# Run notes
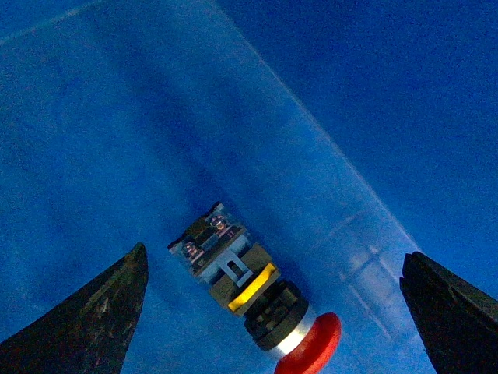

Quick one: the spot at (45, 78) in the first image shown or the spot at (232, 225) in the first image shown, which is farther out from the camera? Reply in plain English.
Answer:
The more distant is the spot at (45, 78) in the first image shown.
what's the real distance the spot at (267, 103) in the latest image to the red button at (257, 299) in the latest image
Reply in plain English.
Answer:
About 13.5 centimeters apart.
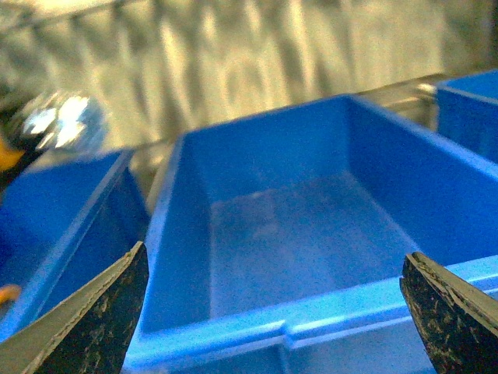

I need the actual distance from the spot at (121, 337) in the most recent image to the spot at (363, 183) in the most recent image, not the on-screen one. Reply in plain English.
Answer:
About 59.6 centimeters apart.
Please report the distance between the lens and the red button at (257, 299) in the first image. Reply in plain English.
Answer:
Approximately 14.1 centimeters.
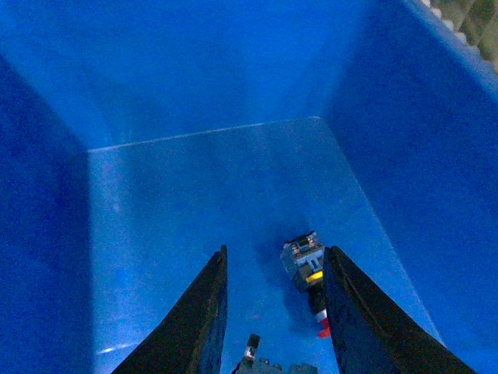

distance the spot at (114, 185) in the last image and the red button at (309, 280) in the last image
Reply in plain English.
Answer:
Best guess: 20.8 centimeters.
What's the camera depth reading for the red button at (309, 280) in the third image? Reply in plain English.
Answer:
The red button at (309, 280) in the third image sits about 23.8 centimeters away.
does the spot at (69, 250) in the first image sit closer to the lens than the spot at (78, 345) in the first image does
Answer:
no
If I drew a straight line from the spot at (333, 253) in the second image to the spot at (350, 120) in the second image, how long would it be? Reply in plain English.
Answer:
29.0 centimeters
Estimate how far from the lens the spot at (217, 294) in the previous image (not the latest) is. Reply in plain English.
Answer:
The depth is 46.3 centimeters.
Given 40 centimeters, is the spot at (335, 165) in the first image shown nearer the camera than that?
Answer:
yes
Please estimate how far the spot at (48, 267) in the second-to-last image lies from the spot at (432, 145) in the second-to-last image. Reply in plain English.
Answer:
approx 45.3 centimeters
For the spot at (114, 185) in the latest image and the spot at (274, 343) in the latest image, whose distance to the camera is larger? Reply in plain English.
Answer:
It would be the spot at (114, 185) in the latest image.
